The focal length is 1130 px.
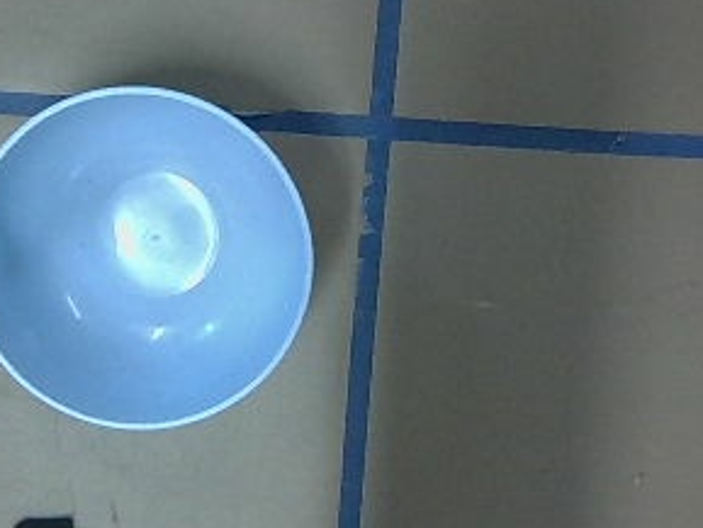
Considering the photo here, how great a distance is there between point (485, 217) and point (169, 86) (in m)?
0.146

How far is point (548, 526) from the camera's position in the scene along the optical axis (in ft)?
1.699

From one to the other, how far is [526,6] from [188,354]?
202mm

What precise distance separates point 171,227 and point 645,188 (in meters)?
0.202

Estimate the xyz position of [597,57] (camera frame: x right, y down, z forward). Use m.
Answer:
(0.102, -0.087, 0.472)

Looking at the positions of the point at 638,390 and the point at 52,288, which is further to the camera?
the point at 638,390

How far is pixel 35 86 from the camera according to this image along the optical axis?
1.543 feet

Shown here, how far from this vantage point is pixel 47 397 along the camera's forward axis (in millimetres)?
439

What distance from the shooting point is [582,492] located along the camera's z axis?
515mm

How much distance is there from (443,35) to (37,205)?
0.598 ft

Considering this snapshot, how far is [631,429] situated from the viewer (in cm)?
50.9

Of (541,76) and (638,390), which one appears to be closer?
(541,76)

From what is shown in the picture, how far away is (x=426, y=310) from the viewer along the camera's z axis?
496mm

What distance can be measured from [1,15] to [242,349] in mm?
173

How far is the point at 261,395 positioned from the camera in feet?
1.653

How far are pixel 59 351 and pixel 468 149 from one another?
0.190 m

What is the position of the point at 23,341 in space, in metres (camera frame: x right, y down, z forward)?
(-0.131, 0.031, 0.448)

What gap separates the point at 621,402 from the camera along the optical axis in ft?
1.660

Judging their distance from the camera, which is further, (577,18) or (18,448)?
(18,448)

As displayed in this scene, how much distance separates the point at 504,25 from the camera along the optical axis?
46.9 cm

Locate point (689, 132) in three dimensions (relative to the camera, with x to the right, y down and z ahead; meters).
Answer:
(0.142, -0.056, 0.480)
